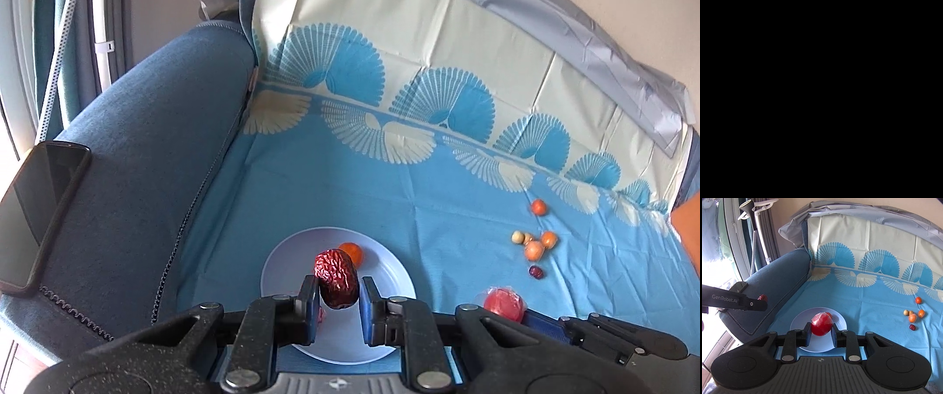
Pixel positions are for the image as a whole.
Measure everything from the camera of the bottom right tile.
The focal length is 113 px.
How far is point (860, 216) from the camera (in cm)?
48.9
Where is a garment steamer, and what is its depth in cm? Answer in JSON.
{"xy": [751, 217], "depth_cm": 52.0}
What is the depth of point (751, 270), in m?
0.703
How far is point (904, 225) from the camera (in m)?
0.408
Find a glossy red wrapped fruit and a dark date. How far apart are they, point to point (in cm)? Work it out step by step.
Glossy red wrapped fruit: pixel (822, 324), depth ≈ 12.7 cm
Dark date: pixel (912, 327), depth ≈ 32.2 cm
Offset across the image ≈ 36.2 cm
Depth offset = 32.2 − 12.7 = 19.5 cm
Straight-line distance = √(offset across the image² + depth offset²) = √(36.2² + 19.5²) = 41.1 cm
